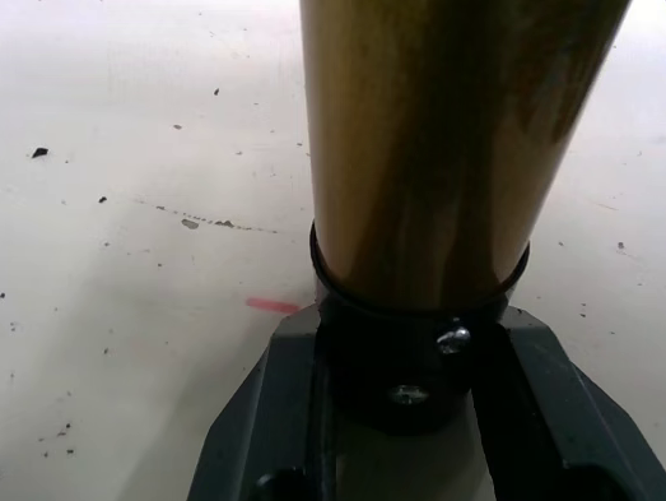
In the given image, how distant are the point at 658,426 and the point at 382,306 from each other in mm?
65

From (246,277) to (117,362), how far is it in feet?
0.102

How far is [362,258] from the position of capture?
0.213 ft

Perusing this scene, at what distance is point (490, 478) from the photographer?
84 mm

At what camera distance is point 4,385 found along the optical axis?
0.095m

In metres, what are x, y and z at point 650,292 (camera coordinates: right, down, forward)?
(0.075, 0.010, 0.114)

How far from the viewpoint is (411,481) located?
84mm

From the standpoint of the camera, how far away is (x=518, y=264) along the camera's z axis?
72 millimetres

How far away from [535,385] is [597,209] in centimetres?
8.8

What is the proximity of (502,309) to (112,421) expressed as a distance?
2.77 inches

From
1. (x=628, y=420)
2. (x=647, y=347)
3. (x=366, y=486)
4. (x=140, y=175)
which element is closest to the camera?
(x=628, y=420)

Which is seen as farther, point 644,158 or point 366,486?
point 644,158

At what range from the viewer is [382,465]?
8.5 cm

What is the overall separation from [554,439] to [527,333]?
19 mm

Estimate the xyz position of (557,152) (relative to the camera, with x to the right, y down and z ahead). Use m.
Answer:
(0.026, -0.011, 0.057)

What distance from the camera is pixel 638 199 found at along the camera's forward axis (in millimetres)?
137

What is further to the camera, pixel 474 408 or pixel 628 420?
pixel 474 408

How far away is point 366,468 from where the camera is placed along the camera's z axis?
8.5 centimetres

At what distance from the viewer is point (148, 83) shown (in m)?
0.163

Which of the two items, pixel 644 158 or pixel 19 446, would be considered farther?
pixel 644 158

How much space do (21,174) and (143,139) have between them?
0.032 m

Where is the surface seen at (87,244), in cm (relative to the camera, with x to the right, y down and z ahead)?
(-5.7, -0.1, 11.8)

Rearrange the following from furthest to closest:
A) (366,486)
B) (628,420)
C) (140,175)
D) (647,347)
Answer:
(140,175), (647,347), (366,486), (628,420)
